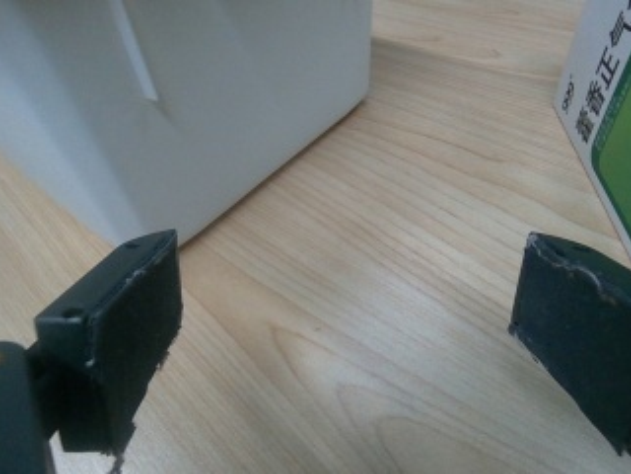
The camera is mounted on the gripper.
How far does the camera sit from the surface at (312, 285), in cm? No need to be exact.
The camera is 16 cm from the surface at (312, 285).
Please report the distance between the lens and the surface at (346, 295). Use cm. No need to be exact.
The camera is 16 cm from the surface at (346, 295).
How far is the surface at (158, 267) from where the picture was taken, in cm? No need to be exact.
8 cm.
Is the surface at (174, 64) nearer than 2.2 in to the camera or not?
No
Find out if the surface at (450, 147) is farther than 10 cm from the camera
Yes
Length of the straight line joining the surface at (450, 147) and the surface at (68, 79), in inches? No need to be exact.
I get 6 in.
